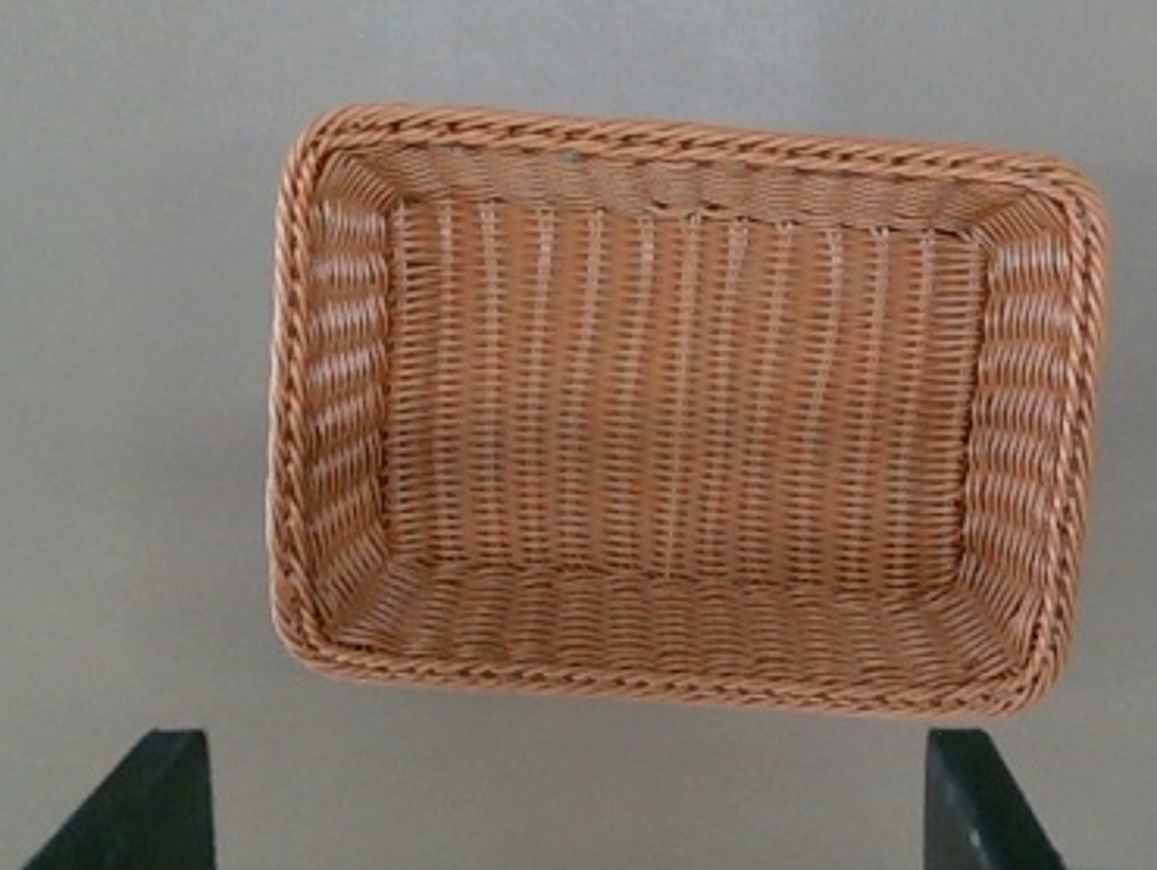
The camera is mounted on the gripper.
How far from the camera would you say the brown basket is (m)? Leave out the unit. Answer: 0.563
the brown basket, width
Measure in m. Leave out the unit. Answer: 0.239
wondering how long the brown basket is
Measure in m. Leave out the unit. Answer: 0.337
